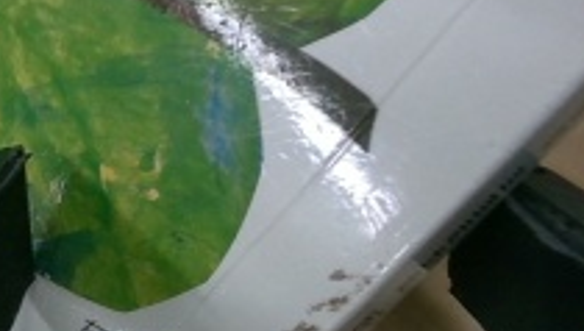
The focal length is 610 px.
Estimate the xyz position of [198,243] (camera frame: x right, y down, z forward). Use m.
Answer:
(-0.012, 0.010, 0.078)

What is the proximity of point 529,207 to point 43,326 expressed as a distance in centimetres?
7.0

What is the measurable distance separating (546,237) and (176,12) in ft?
0.17

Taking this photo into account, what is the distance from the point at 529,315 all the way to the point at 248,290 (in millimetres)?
35

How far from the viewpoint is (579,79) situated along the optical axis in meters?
0.07

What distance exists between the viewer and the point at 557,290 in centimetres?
7.5

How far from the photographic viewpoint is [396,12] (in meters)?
0.07

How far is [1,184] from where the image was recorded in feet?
0.24

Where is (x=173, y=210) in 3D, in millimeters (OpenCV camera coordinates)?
(-16, 6, 79)

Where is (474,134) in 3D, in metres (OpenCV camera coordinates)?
(0.020, -0.003, 0.071)

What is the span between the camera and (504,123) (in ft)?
0.23

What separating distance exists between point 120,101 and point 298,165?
27mm

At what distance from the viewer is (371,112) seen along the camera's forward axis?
7.3 centimetres

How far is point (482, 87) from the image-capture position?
71 mm

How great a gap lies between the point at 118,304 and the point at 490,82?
5.5 cm

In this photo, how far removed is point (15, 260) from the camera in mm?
79

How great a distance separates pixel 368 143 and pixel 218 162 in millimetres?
19

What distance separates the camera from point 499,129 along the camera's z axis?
0.231 feet
